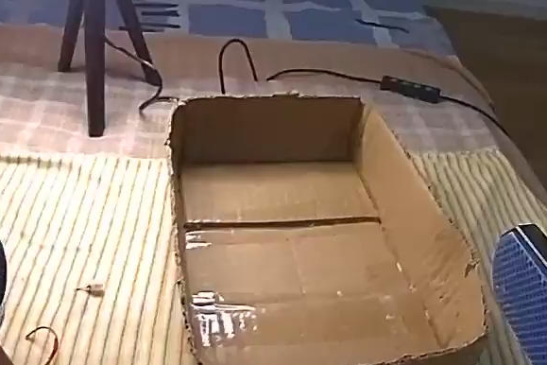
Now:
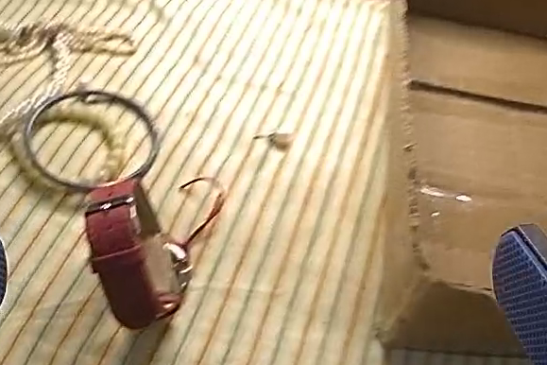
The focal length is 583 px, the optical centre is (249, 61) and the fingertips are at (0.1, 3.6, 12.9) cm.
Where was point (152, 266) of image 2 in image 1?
out of view
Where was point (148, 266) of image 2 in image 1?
out of view
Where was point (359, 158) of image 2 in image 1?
[161, 292]
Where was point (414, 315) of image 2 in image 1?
out of view
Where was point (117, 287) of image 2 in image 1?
out of view
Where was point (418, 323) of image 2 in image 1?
out of view
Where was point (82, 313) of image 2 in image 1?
out of view
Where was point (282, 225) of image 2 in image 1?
[108, 353]
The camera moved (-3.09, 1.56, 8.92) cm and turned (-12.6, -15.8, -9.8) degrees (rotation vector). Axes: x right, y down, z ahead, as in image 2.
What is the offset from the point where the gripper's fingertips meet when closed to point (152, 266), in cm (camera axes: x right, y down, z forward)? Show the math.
Same point in image 1: out of view, so can't triangulate
Depth ≈ 20.9 cm
Right of the camera ≈ -3.7 cm
Down from the camera ≈ 7.8 cm
Offset = (right, down, depth) - fingertips = (-3.7, 7.8, 20.9) - (0.1, 3.6, 12.9) = (-3.8, 4.2, 8.0) cm
If I closed now, would that point be between the fingertips? no
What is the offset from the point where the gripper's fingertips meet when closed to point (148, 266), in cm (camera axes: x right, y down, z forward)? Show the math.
Same point in image 1: out of view, so can't triangulate
Depth ≈ 20.5 cm
Right of the camera ≈ -3.7 cm
Down from the camera ≈ 7.6 cm
Offset = (right, down, depth) - fingertips = (-3.7, 7.6, 20.5) - (0.1, 3.6, 12.9) = (-3.8, 4.0, 7.6) cm
If I closed now, would that point be between the fingertips? no
